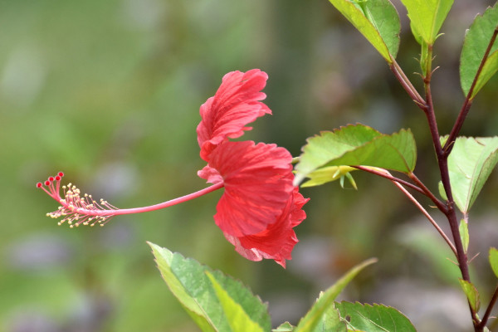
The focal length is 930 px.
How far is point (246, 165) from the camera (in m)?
0.394
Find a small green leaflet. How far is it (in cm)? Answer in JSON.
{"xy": [358, 150], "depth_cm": 35.1}
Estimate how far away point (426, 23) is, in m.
0.376
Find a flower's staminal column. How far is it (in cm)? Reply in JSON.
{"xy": [96, 210], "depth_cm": 44.0}
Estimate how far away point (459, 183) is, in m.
0.419
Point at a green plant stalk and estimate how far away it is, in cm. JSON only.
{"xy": [441, 167], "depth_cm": 37.1}
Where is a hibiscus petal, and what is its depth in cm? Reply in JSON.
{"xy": [251, 185], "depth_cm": 39.4}
